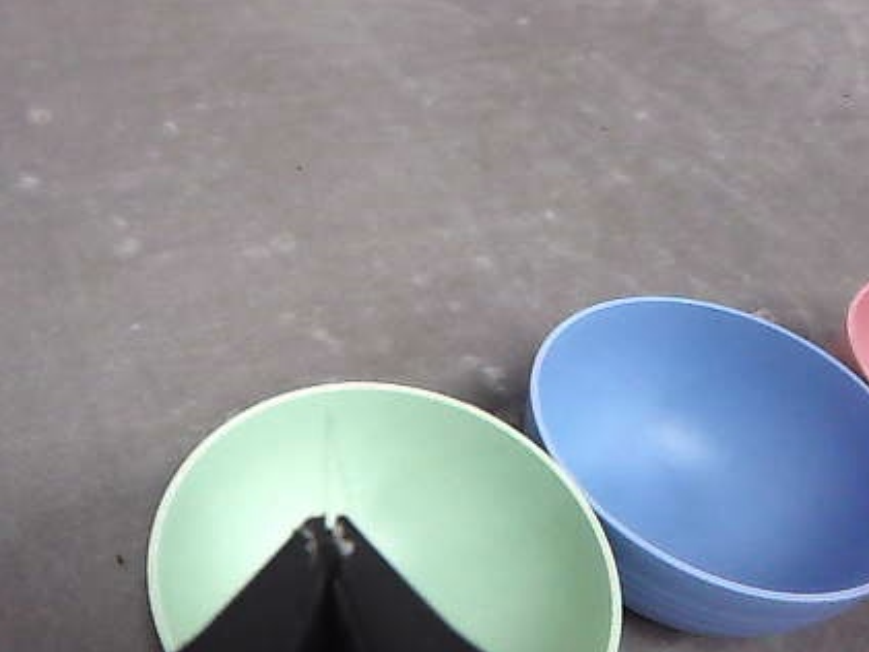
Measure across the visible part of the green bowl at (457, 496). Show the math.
Physical size ≈ 14.9 cm
Edges: (163, 498), (615, 573)
Size in pixels = √((615 − 163)² + (573 − 498)²) = 458 px
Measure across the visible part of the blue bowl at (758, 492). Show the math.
Physical size ≈ 14.9 cm
Edges: (642, 298), (822, 618)
Size in pixels = √((822 − 642)² + (618 − 298)²) = 367 px
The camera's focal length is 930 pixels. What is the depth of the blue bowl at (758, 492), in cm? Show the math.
Depth = focal length × physical size / size in pixels = 930 × 14.9 / 367 = 37.8 cm
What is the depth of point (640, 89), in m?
0.698
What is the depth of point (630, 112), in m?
0.674
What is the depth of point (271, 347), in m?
0.469
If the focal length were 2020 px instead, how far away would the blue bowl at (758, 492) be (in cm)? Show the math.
Depth = focal length × physical size / size in pixels = 2020 × 14.9 / 367 = 82.0 cm
